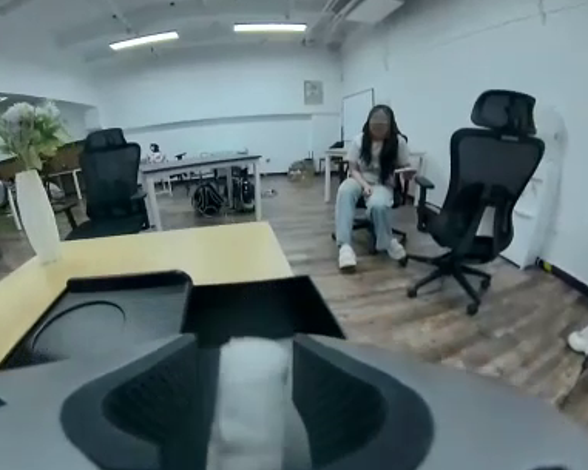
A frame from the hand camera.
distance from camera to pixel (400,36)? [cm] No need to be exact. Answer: Approximately 272 cm.
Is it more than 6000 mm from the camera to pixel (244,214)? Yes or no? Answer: No.
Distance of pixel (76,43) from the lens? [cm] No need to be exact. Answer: The camera is 218 cm from pixel (76,43).
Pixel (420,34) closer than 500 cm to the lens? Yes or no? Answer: Yes.
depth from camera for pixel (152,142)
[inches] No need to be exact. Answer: I'd estimate 171 in.
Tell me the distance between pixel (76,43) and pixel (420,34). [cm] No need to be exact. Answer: About 550 cm.
